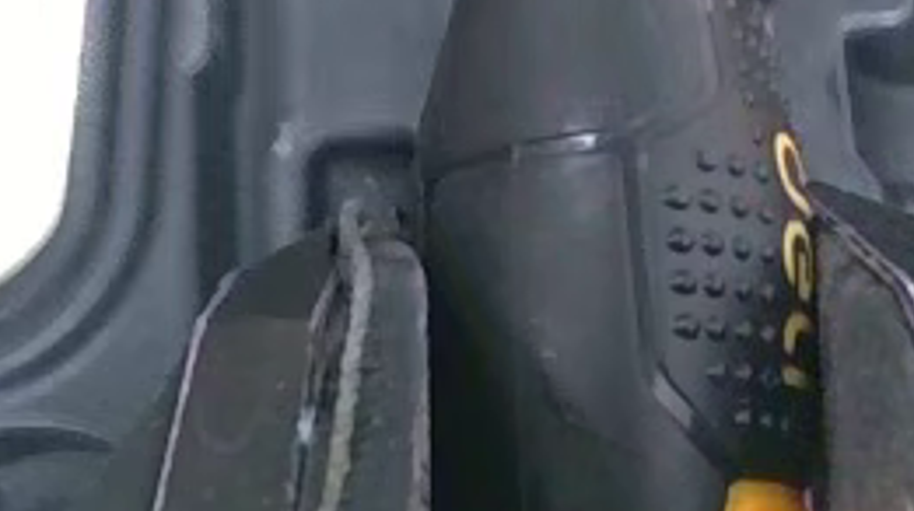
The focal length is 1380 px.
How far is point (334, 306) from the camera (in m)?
0.076
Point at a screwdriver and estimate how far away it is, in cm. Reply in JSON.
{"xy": [614, 183], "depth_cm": 8.3}
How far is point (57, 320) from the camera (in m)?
0.143
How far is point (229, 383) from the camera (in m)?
0.068
